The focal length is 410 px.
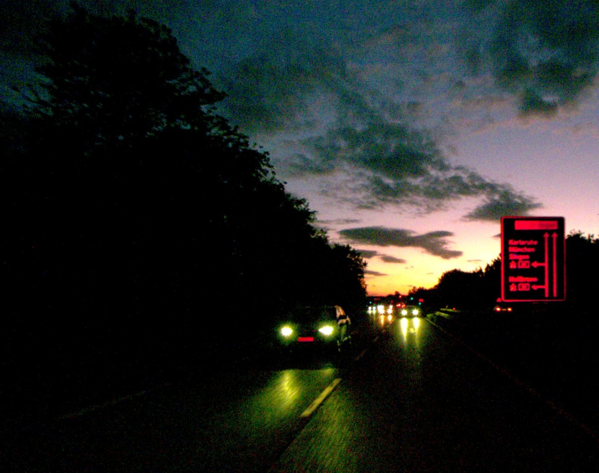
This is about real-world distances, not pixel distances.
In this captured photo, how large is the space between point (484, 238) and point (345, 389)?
9.74 m

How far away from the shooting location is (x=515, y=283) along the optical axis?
559 inches

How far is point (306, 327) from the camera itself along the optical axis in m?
13.6

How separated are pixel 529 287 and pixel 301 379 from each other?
980cm

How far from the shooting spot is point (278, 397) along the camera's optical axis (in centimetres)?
778

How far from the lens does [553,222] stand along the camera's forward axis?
1426 centimetres

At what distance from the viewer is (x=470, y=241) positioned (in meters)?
15.2

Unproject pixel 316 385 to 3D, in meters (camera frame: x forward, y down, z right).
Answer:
(8.54, 3.13, 0.31)

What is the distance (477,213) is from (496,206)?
2.43 ft

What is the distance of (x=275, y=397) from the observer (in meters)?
7.77

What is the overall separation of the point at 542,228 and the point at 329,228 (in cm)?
3948

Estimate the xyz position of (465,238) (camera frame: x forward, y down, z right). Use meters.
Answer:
(15.20, -0.05, 6.32)

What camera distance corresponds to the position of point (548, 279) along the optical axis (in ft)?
45.8

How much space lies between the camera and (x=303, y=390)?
26.8 ft

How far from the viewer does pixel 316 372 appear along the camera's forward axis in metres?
10.2

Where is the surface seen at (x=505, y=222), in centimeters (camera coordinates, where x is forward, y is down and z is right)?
(1464, -68, 769)
